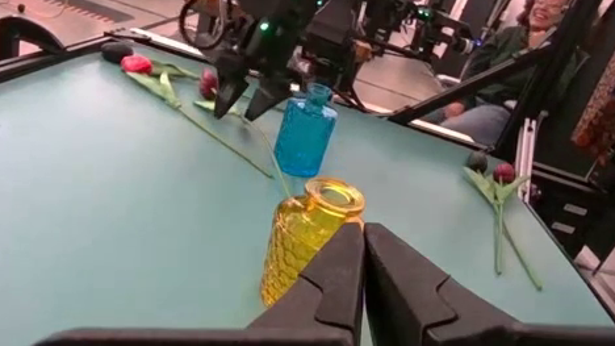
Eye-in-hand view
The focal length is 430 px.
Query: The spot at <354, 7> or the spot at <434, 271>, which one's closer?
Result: Going with the spot at <434, 271>.
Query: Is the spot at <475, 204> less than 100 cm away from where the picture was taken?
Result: Yes.
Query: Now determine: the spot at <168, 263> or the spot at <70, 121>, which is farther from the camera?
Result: The spot at <70, 121> sits farther back.
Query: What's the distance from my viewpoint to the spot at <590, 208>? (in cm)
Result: The spot at <590, 208> sits about 80.5 cm away.
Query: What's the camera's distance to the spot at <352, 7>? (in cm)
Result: The spot at <352, 7> sits about 67.1 cm away.
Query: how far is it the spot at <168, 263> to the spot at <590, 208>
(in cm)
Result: Best guess: 81.1 cm.
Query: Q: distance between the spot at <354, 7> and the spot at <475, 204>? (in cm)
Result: 35.8 cm
